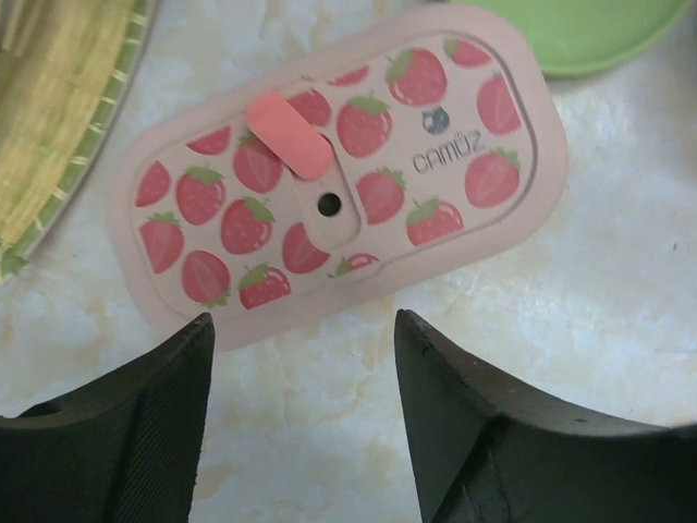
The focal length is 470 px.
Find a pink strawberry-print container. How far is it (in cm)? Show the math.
Location: (266, 247)
Endpoints: (121, 265), (549, 94)
Apparent size = sqrt((549 - 121)^2 + (265 - 94)^2) = 461 px
True size: about 18.8 cm
Depth = focal length * true size / apparent size = 470 * 18.8 / 461 = 19.2 cm
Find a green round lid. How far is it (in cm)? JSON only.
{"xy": [586, 35], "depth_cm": 21.3}
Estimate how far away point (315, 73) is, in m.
0.189
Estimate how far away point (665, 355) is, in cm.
22.3
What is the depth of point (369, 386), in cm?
24.3
